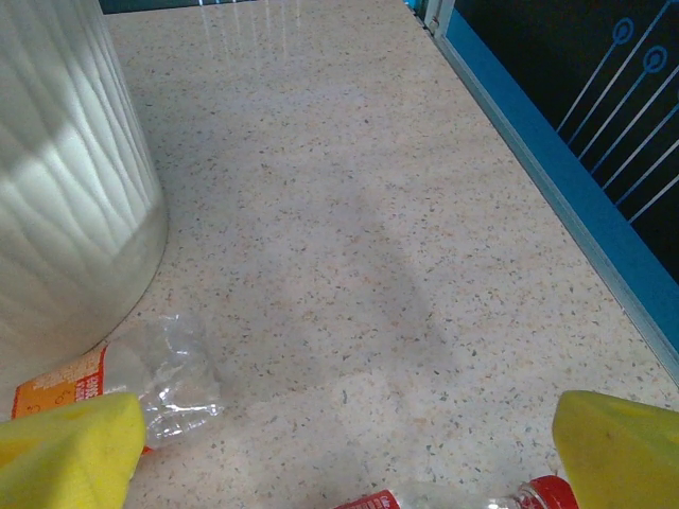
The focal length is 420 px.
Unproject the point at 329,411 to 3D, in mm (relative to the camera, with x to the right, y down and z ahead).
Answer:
(-7, 88, 237)

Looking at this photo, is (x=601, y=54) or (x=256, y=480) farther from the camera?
(x=601, y=54)

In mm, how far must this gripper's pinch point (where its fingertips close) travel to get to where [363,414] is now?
155

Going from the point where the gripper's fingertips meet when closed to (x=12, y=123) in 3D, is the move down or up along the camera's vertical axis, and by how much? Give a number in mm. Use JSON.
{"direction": "up", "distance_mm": 81}

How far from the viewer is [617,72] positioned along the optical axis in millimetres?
320

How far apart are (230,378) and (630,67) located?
0.360m

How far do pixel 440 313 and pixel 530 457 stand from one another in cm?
9.6

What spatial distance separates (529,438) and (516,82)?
35.4 centimetres

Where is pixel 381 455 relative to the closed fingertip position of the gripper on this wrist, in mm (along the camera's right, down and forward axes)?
(21, 73, 134)

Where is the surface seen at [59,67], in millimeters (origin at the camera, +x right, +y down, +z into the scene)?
(-105, -72, 154)

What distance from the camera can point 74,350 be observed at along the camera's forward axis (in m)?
0.235

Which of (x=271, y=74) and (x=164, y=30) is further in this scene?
(x=164, y=30)

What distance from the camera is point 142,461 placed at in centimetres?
21.8

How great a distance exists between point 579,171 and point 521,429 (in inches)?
9.69

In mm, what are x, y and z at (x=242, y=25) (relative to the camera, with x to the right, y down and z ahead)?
(-106, -249, 441)

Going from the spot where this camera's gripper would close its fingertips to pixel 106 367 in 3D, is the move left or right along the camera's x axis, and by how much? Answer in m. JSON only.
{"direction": "left", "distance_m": 0.110}

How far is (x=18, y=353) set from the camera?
0.205m

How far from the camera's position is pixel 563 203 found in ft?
1.103

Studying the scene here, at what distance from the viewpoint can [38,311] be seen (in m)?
0.194

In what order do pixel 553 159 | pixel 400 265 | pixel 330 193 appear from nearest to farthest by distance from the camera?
pixel 400 265, pixel 330 193, pixel 553 159

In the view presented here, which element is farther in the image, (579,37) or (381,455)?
(579,37)

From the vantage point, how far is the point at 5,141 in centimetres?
14.1

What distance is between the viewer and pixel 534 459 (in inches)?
9.03

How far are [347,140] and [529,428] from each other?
255 millimetres

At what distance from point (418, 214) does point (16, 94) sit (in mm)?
247

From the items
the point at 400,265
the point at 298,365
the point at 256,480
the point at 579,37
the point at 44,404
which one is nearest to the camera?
the point at 44,404

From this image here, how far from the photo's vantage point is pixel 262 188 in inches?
12.71
